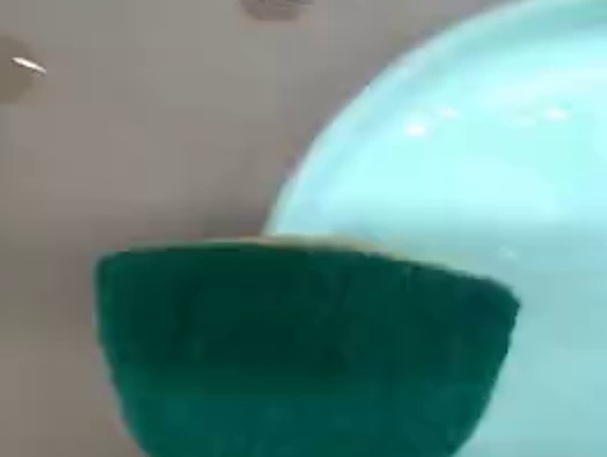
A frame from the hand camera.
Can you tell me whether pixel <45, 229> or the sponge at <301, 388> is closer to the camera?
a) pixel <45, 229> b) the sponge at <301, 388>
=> b
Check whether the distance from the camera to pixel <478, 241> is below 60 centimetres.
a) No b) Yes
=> b
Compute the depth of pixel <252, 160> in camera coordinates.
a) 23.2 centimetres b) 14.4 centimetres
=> a
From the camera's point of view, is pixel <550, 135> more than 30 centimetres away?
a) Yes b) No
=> b
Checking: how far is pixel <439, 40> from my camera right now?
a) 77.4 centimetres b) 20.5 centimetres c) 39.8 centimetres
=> b
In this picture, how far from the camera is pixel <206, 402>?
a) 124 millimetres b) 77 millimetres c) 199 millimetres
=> a
